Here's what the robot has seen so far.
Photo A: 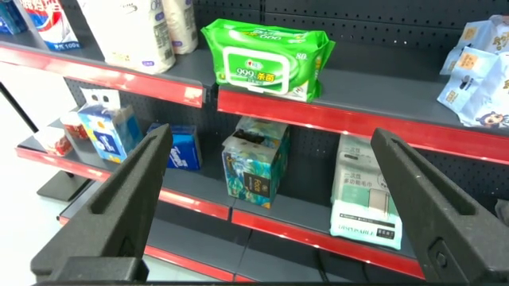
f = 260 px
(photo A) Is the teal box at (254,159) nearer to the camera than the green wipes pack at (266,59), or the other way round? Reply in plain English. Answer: The green wipes pack sits closer.
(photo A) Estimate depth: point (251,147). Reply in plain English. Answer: Approximately 72.2 centimetres.
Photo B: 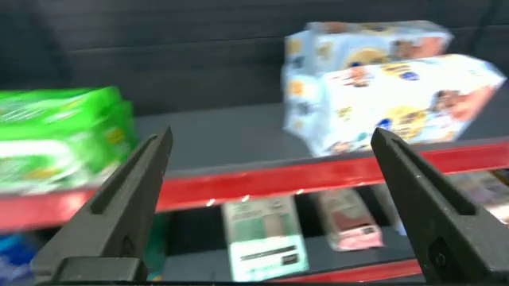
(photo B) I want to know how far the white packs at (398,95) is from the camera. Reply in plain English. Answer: 27.6 centimetres from the camera.
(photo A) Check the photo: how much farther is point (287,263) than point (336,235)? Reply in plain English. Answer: Just about 32.2 centimetres.
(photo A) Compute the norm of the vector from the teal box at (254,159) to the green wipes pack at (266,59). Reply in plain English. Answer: 32.1 centimetres or so.
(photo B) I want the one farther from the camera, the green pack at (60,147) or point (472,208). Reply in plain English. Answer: The green pack at (60,147) is farther.
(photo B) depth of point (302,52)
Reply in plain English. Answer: Estimated at 43.2 centimetres.
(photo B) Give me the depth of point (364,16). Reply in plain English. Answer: 51.8 centimetres from the camera.
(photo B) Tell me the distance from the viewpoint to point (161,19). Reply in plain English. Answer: Estimated at 50.3 centimetres.
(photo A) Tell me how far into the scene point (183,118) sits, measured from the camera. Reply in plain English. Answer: 111.4 centimetres, roughly.
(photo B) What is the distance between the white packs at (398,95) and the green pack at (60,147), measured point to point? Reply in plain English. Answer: Straight line: 37.2 centimetres.
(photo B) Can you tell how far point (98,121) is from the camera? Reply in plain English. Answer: 27.2 centimetres or so.
